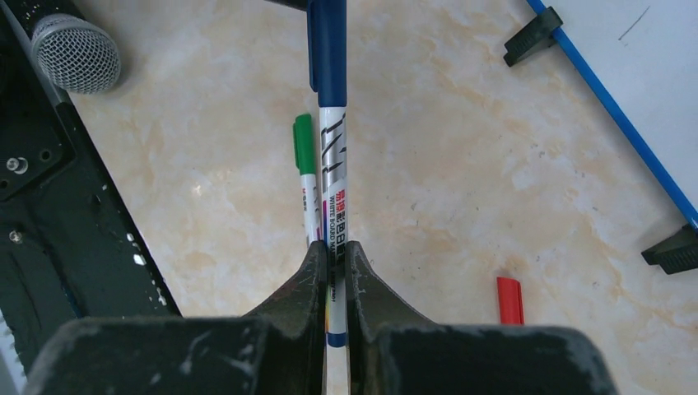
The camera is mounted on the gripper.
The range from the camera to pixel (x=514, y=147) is 231 mm.
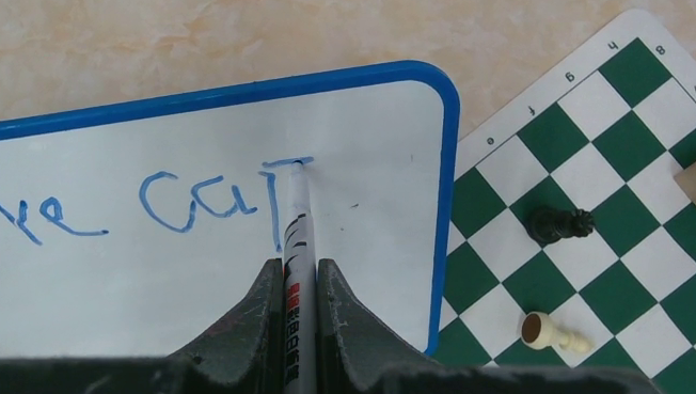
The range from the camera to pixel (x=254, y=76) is 340 mm.
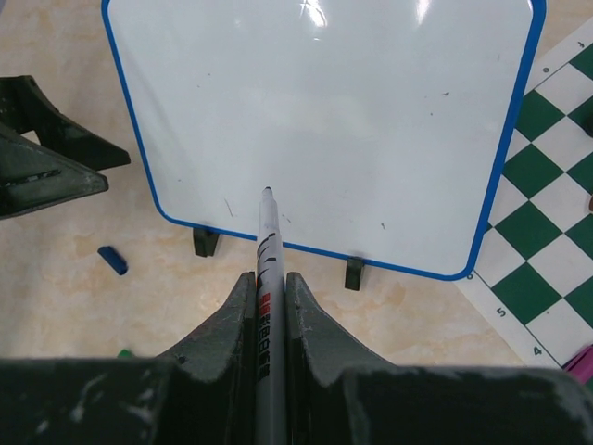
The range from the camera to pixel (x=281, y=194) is 344 mm.
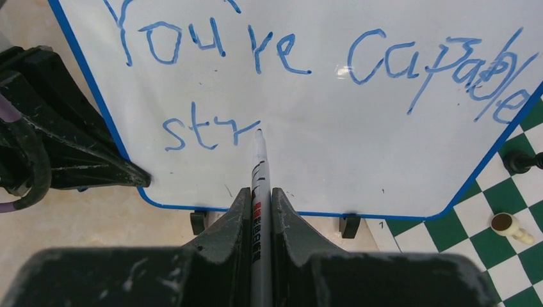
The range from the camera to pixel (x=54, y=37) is 313 mm.
